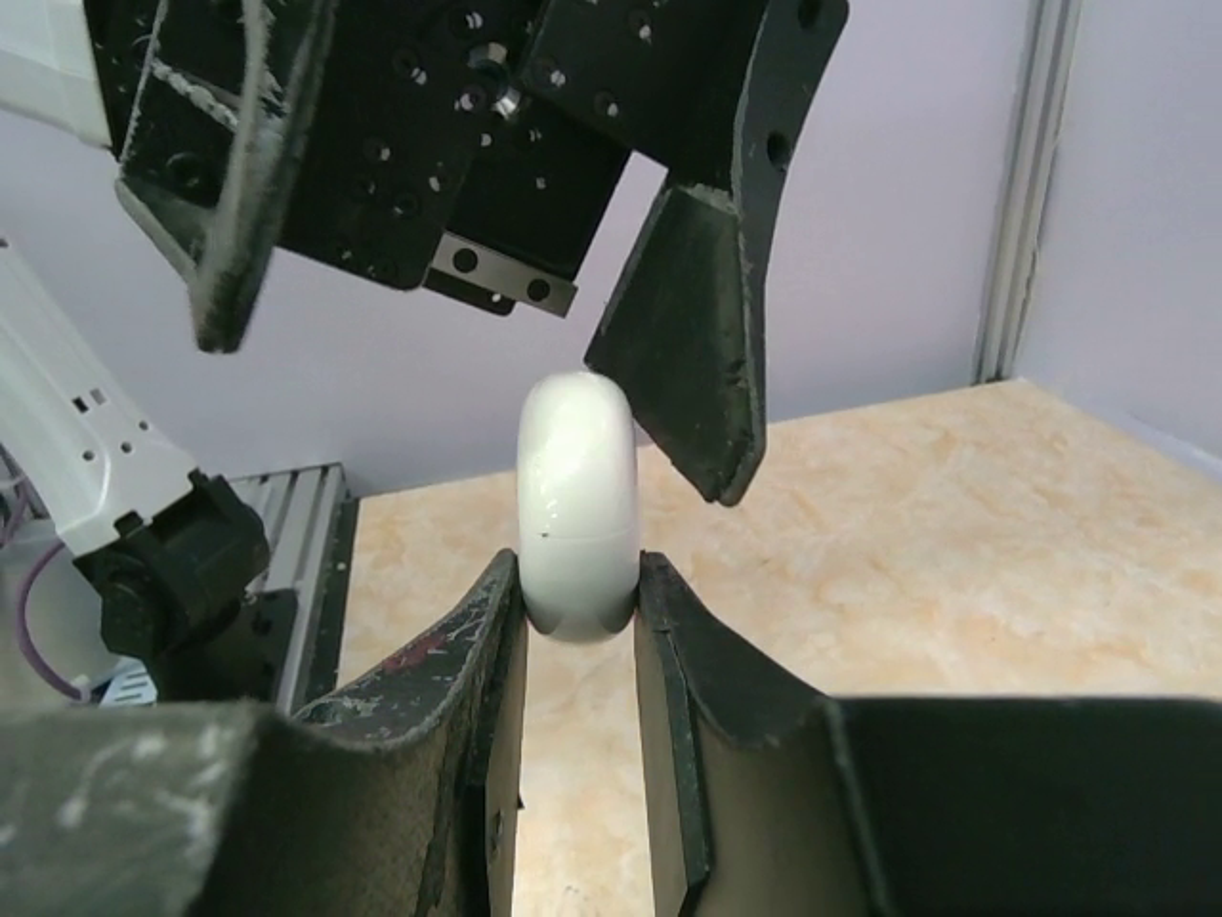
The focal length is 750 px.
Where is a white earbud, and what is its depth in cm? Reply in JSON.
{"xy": [579, 514], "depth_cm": 11.4}
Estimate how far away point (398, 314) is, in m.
0.703
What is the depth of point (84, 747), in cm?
3.2
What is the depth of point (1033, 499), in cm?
61.0
